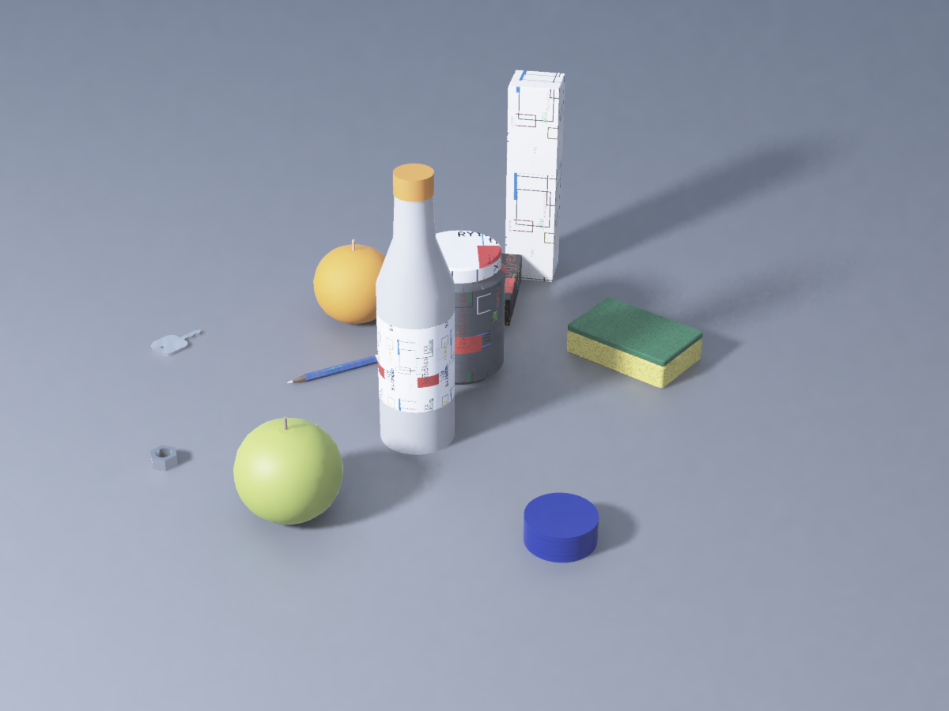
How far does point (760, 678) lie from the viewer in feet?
3.351

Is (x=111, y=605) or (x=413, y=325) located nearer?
(x=111, y=605)

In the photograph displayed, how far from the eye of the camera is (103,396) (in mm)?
1306

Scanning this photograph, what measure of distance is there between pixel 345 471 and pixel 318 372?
138 mm

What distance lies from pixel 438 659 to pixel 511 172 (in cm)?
54.3

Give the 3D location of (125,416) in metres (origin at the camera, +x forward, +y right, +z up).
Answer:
(1.281, -0.286, -0.050)

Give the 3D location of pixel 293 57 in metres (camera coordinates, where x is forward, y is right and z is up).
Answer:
(1.988, -0.231, 0.380)

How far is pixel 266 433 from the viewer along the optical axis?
1133 millimetres

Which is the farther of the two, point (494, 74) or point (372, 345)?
point (494, 74)

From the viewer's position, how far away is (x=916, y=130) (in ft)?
5.897

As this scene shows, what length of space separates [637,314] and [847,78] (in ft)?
2.350

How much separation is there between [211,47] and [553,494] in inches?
42.39

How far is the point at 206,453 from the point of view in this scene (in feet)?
4.058

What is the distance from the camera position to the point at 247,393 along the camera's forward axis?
1311 millimetres

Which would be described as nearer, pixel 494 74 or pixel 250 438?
pixel 250 438

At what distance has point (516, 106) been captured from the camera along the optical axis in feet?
4.577

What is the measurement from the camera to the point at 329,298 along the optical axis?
1.378 metres
